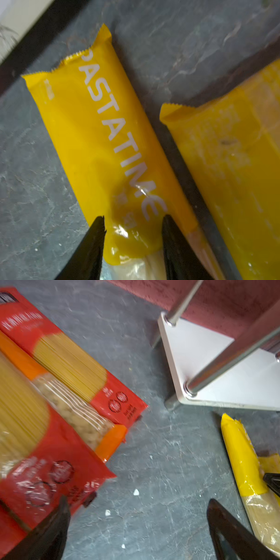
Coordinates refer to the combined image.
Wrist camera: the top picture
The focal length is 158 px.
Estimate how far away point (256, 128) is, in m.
0.080
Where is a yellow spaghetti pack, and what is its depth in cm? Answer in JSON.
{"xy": [103, 135], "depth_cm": 10.9}
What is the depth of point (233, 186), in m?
0.086
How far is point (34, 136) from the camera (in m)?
0.183
